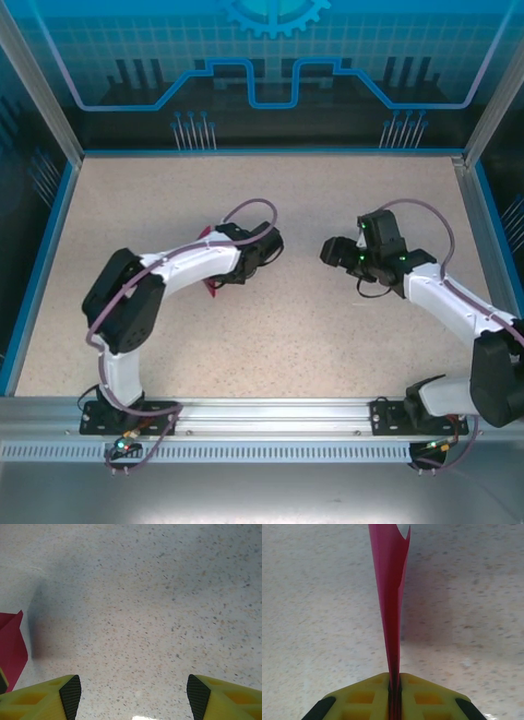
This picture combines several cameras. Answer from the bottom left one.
In the depth comparison of the paper seen at (9, 646) and pixel (117, 686), the closer one is pixel (117, 686).
Looking at pixel (233, 698) and pixel (1, 660), what sits nearer the lens is pixel (233, 698).
The camera depth at pixel (76, 707) is 8.8 cm.
For pixel (128, 681) versus pixel (191, 562), the deeper object is pixel (128, 681).
The distance from the camera to pixel (221, 686) is 7.3 cm.
